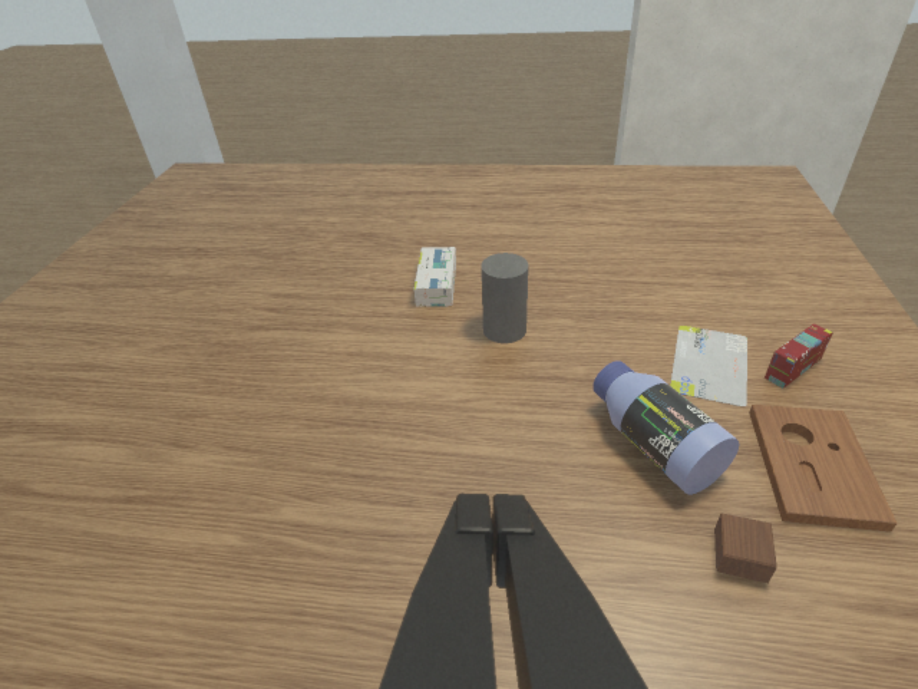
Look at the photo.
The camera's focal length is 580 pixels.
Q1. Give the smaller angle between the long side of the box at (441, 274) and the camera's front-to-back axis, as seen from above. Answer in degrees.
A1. Around 5°.

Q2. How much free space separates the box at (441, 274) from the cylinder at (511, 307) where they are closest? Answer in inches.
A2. Around 1.6 inches.

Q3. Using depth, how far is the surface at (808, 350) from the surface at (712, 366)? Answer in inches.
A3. Around 2.6 inches.

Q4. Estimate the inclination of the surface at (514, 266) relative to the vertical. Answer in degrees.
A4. Around 90°.

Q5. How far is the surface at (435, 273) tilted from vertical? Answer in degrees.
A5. Around 90°.

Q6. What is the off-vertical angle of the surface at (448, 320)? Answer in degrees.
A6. Around 90°.

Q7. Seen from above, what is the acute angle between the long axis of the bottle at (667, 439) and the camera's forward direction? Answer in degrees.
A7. Around 27°.

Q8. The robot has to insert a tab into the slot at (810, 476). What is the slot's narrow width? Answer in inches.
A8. Around 0.4 inches.

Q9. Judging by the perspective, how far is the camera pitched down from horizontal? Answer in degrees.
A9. Around 40°.

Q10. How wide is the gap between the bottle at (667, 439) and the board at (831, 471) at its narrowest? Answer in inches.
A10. Around 1.0 inches.

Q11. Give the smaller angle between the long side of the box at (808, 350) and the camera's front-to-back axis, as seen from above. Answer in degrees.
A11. Around 56°.

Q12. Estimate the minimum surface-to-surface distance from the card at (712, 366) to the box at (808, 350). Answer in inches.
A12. Around 0.5 inches.

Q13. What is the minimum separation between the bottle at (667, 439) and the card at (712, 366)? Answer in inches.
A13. Around 1.2 inches.

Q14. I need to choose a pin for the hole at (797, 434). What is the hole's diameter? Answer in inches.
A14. Around 0.8 inches.

